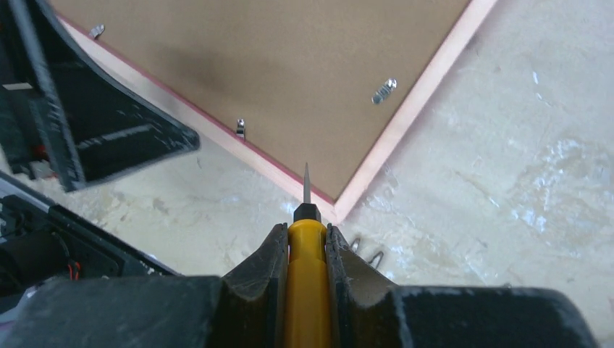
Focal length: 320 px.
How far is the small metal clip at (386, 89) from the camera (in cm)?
25.0
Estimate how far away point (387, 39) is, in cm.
24.3
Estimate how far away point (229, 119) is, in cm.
29.5
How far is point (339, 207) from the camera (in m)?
0.276
